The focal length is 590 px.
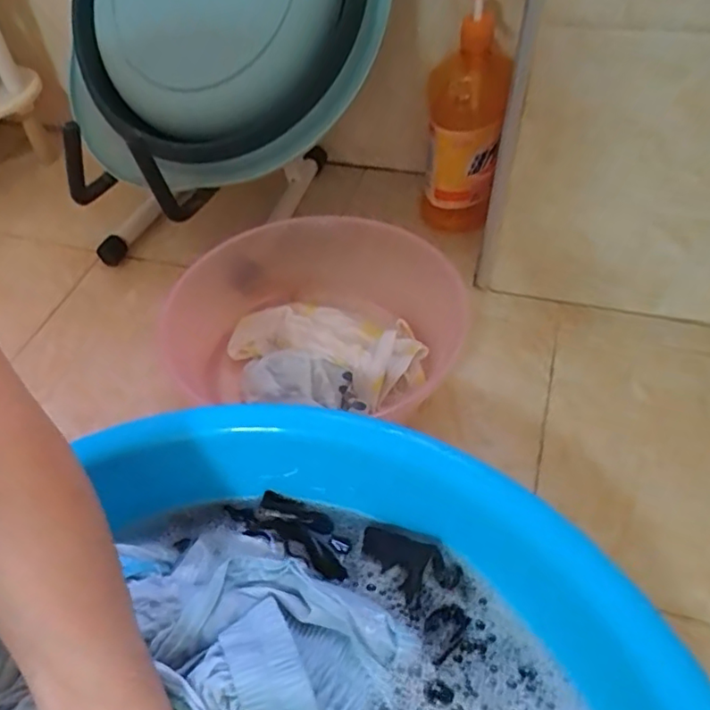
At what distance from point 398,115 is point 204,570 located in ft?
2.076

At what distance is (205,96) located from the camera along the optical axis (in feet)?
2.123

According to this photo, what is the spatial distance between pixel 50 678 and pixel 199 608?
0.090 metres

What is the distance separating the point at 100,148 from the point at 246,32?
21.4 cm

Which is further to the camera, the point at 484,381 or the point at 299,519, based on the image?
the point at 484,381

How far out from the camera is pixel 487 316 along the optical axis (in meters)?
0.693

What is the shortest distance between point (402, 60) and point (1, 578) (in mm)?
716

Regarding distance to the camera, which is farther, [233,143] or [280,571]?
[233,143]

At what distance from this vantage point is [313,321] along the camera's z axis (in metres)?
0.650

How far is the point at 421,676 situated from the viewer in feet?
1.114

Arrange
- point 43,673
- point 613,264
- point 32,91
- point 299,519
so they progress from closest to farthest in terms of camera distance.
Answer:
point 43,673
point 299,519
point 613,264
point 32,91

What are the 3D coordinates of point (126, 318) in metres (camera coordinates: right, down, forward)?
(-0.286, -0.044, 0.724)

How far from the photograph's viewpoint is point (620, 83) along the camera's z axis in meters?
0.520

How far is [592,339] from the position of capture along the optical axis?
0.670m

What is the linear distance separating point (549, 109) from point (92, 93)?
0.486 metres

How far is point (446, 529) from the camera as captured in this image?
381 mm

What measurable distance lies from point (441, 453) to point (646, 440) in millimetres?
288

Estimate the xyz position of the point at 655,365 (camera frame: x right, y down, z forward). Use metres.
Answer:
(0.309, 0.014, 0.628)

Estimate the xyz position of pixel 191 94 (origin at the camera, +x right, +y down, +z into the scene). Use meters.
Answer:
(-0.176, -0.276, 0.645)

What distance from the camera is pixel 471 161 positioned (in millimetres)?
740

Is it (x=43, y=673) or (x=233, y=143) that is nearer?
(x=43, y=673)

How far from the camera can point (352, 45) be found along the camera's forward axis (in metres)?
0.598

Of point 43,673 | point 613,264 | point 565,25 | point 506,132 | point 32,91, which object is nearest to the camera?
point 43,673
